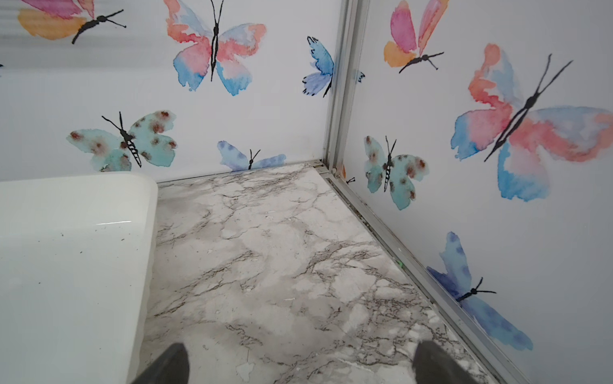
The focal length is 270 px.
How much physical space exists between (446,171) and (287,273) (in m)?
0.25

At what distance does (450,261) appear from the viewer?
38.7cm

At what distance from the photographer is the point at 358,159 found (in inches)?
21.11

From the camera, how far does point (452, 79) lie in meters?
0.36

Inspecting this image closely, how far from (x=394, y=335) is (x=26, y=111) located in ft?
1.77

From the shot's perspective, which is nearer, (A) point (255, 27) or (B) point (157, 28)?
(B) point (157, 28)

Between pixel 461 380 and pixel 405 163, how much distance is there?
0.40 meters

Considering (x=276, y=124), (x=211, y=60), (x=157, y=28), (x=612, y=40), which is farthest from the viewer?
(x=276, y=124)

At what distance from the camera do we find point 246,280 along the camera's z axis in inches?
12.22

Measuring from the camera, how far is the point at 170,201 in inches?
16.23

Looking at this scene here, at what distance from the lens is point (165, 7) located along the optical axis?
0.37 m

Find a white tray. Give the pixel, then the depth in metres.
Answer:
[31, 199], 0.307 metres

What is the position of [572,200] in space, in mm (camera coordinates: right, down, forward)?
(251, 8, 267)

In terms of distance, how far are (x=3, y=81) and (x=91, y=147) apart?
0.11m

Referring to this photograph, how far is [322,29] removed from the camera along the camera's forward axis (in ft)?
1.59

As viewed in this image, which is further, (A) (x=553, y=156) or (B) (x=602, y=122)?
(A) (x=553, y=156)

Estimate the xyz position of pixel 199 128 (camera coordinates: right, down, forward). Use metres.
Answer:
(-0.187, -0.103, 0.469)

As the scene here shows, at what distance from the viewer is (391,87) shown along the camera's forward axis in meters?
0.45
